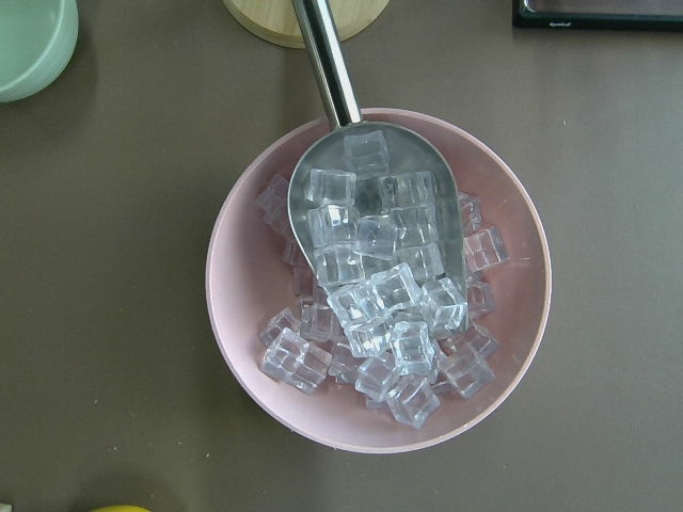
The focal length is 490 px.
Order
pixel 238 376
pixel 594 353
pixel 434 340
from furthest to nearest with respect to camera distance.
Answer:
pixel 594 353 > pixel 434 340 > pixel 238 376

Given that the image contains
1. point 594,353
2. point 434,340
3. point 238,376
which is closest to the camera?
point 238,376

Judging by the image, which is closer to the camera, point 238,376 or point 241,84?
point 238,376

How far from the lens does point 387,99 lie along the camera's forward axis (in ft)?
1.297

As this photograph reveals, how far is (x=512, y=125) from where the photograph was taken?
39.2cm

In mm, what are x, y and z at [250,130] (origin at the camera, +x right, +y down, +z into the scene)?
(-74, -100, 397)

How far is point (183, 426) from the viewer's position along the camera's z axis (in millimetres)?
396

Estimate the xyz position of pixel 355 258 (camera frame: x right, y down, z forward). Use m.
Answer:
(0.009, 0.003, 0.307)

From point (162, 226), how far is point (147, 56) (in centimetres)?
14.0

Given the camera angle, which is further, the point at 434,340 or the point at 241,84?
the point at 241,84

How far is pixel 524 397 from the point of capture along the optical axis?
0.388 meters

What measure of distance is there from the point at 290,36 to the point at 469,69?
0.144m

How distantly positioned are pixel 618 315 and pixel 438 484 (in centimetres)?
19.5

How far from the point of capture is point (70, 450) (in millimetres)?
398

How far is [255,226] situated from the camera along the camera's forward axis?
336 mm

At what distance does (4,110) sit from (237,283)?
26.1 cm

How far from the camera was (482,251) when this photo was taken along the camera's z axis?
338 millimetres

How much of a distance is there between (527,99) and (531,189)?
72 mm

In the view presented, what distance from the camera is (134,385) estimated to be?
397 millimetres

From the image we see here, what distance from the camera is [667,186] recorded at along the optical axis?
1.271 ft

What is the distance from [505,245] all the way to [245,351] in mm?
187

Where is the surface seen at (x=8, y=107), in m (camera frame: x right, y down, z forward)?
(-0.274, -0.121, 0.403)
